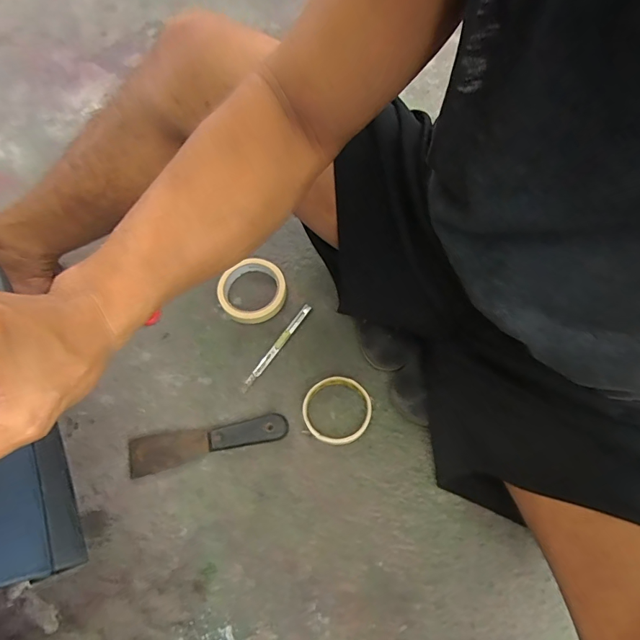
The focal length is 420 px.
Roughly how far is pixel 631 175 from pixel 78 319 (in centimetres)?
30.5

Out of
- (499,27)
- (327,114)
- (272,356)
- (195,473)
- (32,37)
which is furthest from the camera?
(32,37)

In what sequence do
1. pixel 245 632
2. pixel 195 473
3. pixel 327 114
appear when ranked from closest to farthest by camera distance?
pixel 327 114, pixel 245 632, pixel 195 473

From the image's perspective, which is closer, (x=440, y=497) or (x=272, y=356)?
(x=440, y=497)

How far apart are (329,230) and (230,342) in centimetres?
21.3

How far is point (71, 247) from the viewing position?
57.2 cm

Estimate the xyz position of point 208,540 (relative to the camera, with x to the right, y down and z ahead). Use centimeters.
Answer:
(-12.9, 25.5, 48.6)

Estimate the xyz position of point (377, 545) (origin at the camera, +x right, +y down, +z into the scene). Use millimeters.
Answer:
(66, 258, 480)

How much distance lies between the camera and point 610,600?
0.945 feet

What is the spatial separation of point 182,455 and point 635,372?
466mm

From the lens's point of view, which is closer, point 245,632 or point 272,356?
point 245,632

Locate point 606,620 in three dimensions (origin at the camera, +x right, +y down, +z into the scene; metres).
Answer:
(0.193, 0.203, 0.283)

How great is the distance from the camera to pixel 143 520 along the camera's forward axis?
497mm

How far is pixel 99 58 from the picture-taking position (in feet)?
2.905

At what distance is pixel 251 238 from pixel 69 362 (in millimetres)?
144

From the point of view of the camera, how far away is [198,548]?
0.483 metres

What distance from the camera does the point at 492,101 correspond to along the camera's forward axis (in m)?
0.242

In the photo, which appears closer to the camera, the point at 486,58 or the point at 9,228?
the point at 486,58

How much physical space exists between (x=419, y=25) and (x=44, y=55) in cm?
93.9

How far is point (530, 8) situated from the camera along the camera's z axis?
0.655 ft

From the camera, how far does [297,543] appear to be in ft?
1.582

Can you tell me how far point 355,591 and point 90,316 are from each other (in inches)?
16.18

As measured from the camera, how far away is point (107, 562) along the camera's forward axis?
481mm
